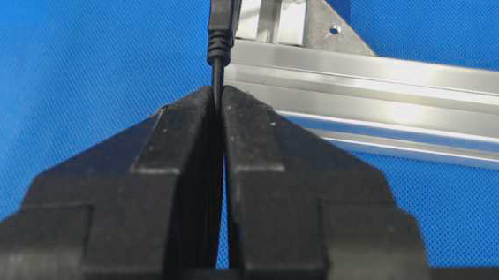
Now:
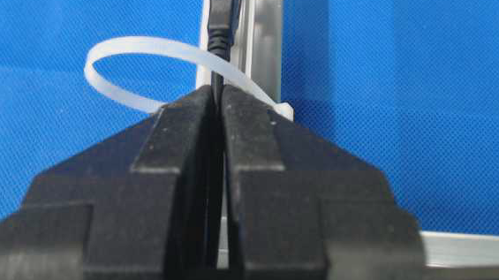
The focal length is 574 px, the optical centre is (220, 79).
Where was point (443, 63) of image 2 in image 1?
out of view
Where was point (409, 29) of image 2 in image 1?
out of view
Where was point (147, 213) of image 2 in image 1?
on the gripper
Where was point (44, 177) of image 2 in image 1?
on the gripper
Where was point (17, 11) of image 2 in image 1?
out of view
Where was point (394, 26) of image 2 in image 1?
out of view
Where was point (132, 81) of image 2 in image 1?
out of view
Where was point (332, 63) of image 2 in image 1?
out of view
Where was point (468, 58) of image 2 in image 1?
out of view
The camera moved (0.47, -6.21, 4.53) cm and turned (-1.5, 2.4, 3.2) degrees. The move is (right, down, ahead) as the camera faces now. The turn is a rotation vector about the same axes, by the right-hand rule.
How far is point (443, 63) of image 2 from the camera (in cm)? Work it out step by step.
Same point in image 1: out of view, so can't triangulate
Depth ≈ 23.0 cm
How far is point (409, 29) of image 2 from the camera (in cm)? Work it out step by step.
Same point in image 1: out of view, so can't triangulate
Depth ≈ 23.7 cm
